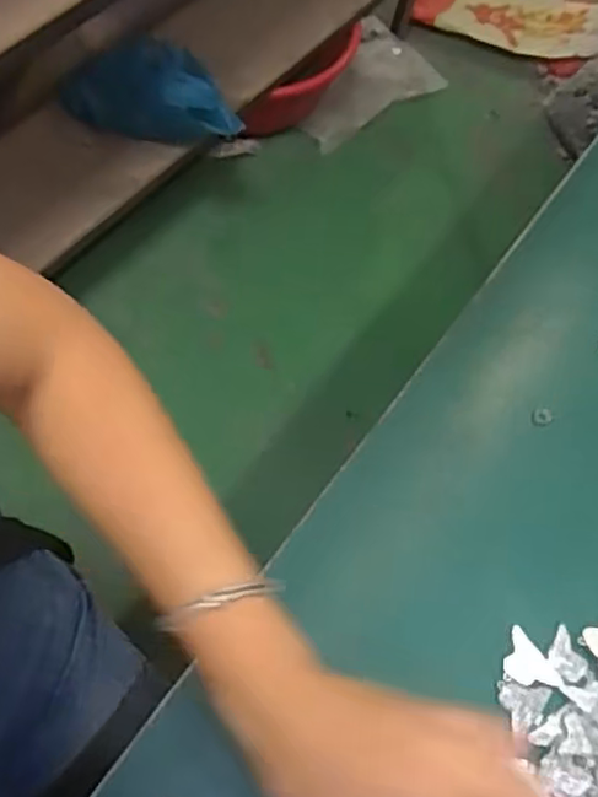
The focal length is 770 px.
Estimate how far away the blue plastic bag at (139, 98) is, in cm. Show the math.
Edges: (63, 84), (242, 127)
True size ≈ 29.8 cm
Size in pixels = √((242 − 63)² + (127 − 84)²) = 184 px
Distance from the camera = focal length × true size / size in pixels = 770 × 29.8 / 184 = 124.7 cm
